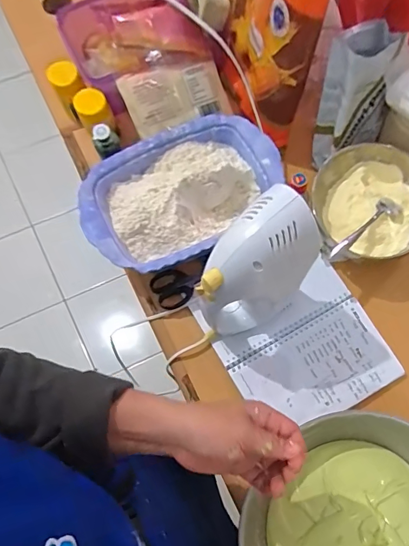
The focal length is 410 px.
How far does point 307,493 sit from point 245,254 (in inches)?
11.23

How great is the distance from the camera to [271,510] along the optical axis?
43.3 cm

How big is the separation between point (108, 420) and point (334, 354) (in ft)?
1.082

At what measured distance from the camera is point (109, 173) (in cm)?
64.4

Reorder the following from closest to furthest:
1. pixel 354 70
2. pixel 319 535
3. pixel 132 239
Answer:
1. pixel 319 535
2. pixel 354 70
3. pixel 132 239

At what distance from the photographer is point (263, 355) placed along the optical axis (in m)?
0.555

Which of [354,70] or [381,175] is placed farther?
[381,175]

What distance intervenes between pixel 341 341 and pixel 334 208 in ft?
0.636

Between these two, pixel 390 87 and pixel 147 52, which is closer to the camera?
pixel 390 87

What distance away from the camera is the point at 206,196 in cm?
63.7

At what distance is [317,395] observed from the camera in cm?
52.1

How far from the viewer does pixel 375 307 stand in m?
0.574

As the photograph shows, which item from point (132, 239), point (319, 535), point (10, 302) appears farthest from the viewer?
point (10, 302)

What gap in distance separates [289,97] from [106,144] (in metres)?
0.262

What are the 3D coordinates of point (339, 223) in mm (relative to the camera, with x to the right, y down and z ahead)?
(197, -65, 601)

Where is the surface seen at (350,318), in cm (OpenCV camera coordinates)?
(20.9, 6.6, 56.1)

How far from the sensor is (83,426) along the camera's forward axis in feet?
1.132

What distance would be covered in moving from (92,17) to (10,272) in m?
1.077

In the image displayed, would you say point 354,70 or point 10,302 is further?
point 10,302

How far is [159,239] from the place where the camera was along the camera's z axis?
609mm

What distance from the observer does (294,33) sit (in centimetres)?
56.0

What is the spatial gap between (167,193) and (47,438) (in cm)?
37.1

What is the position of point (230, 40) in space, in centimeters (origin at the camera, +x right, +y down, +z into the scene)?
(5.1, -33.1, 72.5)
